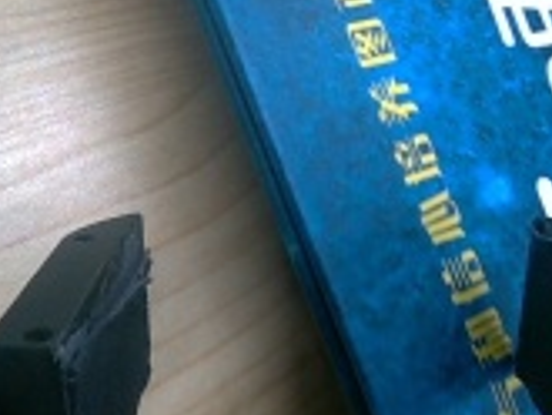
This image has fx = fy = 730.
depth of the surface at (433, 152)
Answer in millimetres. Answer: 103 millimetres
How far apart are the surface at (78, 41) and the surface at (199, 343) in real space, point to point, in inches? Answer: 2.1 inches
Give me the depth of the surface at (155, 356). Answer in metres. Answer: 0.113 metres
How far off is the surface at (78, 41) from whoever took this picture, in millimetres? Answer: 122 millimetres
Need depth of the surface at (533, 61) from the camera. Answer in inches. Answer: 4.6 inches
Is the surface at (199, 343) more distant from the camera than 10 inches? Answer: Nope
